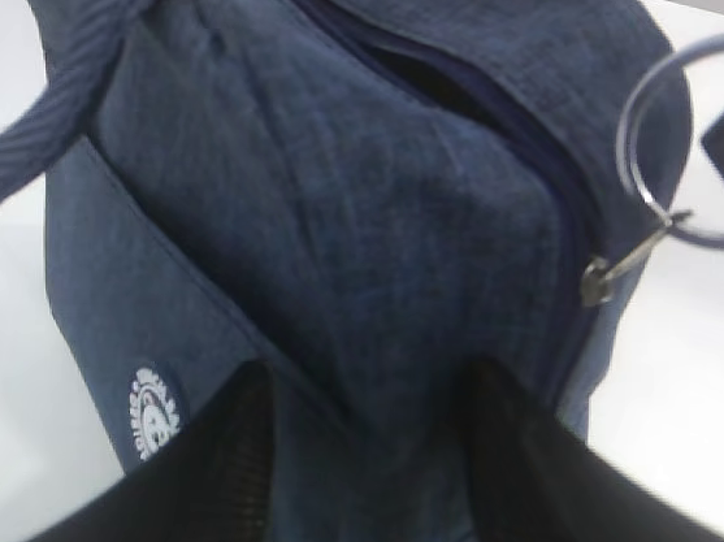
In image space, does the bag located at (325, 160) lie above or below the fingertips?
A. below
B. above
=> B.
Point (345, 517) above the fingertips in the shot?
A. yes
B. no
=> B.
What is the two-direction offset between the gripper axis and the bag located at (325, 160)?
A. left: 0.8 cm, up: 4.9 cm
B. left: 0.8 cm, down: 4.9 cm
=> A.
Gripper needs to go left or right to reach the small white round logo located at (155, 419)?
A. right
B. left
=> B.
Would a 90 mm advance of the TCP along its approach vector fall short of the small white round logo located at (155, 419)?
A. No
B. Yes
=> A.
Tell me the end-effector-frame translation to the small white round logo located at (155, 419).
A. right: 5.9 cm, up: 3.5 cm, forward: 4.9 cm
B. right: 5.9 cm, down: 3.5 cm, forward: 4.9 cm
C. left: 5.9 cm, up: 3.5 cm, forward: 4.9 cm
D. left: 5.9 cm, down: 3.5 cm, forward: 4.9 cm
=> D.
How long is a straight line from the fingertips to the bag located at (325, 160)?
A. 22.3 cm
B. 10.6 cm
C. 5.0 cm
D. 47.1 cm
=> C.
